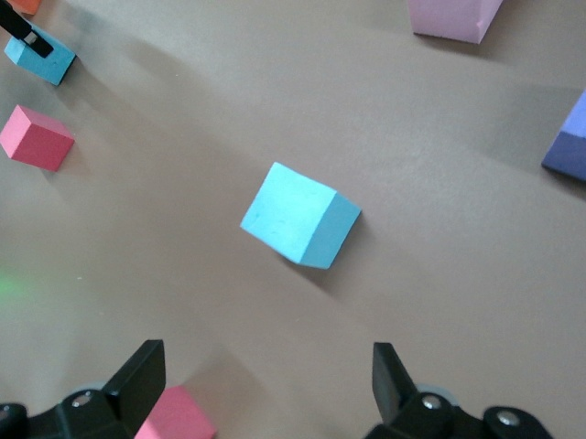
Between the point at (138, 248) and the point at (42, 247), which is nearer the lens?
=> The point at (138, 248)
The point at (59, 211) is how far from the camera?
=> 0.510 m
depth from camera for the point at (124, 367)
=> 0.125 m
